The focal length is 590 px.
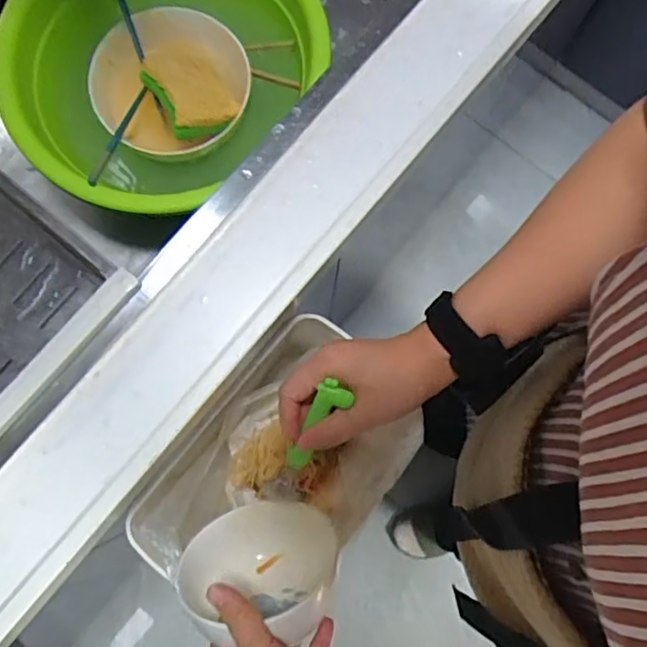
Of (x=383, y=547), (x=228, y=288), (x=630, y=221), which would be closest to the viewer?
(x=630, y=221)

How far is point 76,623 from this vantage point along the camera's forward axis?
1099 mm

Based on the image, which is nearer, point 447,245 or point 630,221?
point 630,221

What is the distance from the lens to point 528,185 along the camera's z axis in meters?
1.36

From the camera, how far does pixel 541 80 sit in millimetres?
1357

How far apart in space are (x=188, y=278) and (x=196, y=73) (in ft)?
0.86

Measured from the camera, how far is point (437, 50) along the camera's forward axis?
48.8cm

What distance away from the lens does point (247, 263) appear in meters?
0.46

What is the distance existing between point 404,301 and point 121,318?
919 mm

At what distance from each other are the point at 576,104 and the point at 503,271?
1235 millimetres

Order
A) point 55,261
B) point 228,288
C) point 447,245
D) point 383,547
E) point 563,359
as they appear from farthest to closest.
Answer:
point 447,245
point 383,547
point 55,261
point 228,288
point 563,359

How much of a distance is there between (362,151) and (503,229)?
3.192 feet

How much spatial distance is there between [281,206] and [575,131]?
3.943ft

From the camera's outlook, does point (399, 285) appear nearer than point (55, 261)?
No

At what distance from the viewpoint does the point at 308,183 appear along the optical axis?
1.542 feet

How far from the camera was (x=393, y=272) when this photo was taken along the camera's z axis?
4.204 ft

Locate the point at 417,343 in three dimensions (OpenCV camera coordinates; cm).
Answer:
(6.4, 1.4, 40.3)

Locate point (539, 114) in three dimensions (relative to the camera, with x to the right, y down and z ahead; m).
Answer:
(0.499, -0.483, 1.372)

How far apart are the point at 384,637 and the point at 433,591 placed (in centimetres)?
12.7

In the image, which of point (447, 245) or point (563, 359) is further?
point (447, 245)

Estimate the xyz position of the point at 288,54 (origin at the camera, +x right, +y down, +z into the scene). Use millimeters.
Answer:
(-36, -282, 616)

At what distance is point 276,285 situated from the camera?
1.482ft

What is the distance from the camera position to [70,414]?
0.43 m
